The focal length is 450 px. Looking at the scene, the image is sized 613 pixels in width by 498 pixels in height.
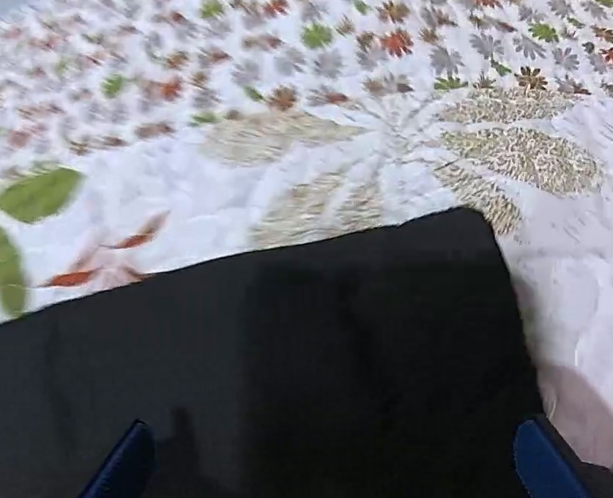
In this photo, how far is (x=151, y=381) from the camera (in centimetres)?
14.9

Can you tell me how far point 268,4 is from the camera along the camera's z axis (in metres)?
0.20

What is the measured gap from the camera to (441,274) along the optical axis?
0.14m

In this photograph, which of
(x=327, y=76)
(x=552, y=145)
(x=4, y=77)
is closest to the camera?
(x=552, y=145)

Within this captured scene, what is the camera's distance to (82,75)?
0.22 meters

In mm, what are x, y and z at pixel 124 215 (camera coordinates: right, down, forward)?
(-78, -15, 182)

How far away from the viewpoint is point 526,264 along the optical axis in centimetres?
14.3

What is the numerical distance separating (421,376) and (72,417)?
0.13 m

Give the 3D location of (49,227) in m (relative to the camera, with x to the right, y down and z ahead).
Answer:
(-0.124, -0.013, 0.191)

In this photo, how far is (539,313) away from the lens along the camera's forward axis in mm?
138

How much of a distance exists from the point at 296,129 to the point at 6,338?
161 millimetres

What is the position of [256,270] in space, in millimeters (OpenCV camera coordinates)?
(-17, 7, 155)

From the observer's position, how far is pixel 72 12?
0.790ft

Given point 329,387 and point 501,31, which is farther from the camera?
point 501,31

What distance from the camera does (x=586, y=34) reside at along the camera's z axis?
0.17m

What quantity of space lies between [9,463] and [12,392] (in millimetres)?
33

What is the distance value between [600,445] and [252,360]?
0.413 feet

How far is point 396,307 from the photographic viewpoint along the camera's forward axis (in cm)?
14.4

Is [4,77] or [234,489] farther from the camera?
[4,77]

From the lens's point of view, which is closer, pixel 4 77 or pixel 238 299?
pixel 238 299

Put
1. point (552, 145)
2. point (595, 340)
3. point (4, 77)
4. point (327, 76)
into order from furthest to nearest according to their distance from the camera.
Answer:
point (4, 77) → point (327, 76) → point (552, 145) → point (595, 340)

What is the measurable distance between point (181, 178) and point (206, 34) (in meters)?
0.08

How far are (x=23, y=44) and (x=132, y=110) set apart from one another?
0.15 metres
